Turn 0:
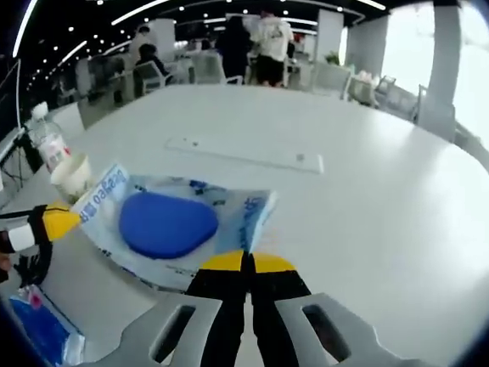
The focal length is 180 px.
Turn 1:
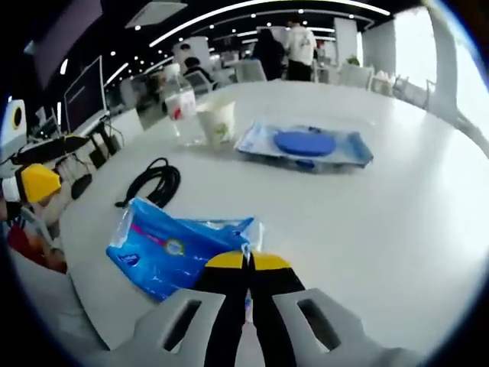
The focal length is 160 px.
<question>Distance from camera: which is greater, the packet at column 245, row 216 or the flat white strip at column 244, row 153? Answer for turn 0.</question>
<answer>the flat white strip</answer>
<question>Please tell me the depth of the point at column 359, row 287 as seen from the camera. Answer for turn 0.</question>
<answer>approximately 13.4 cm</answer>
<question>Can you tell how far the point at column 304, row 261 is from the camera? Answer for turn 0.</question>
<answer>approximately 16.4 cm</answer>
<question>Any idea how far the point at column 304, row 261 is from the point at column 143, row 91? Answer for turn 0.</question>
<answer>approximately 319.6 cm</answer>
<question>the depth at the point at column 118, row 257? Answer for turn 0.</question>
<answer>approximately 12.9 cm</answer>
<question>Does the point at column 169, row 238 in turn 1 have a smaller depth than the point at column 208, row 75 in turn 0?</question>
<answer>yep</answer>
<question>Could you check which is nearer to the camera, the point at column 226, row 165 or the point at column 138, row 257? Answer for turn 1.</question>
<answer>the point at column 138, row 257</answer>
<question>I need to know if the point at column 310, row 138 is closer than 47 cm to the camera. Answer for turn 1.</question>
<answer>yep</answer>
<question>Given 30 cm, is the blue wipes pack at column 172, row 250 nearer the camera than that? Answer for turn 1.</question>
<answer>yep</answer>
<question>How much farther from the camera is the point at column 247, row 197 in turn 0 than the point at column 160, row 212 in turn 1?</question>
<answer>4.8 cm</answer>
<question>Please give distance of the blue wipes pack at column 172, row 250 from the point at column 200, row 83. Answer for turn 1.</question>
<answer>approximately 284.1 cm</answer>
